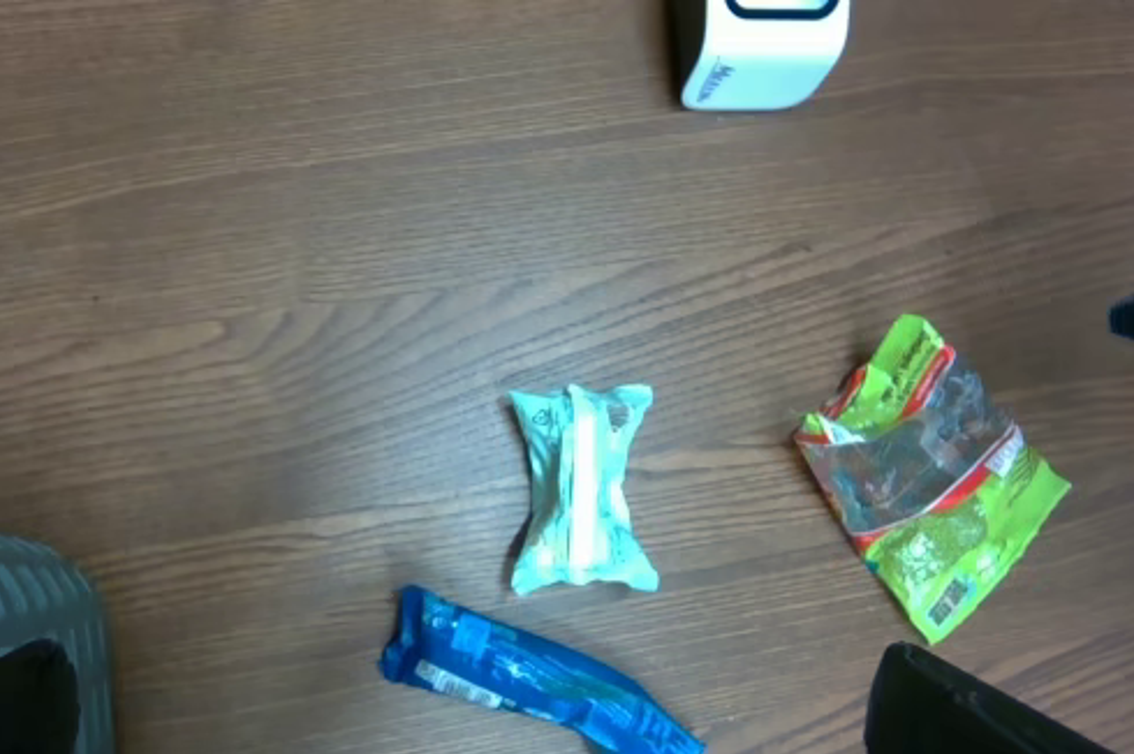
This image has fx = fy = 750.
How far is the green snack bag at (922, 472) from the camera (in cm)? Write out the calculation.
Actual span ≈ 14.4 cm
Edge pixels: (848, 383), (1006, 573)
Span in the image = √((1006 − 848)² + (573 − 383)²) = 247 px
Distance from the camera = focal length × actual span ÷ span in the image = 750 × 14.4 ÷ 247 = 43.7 cm
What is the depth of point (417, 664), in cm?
40.7
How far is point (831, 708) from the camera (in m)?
0.454
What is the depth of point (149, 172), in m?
0.454
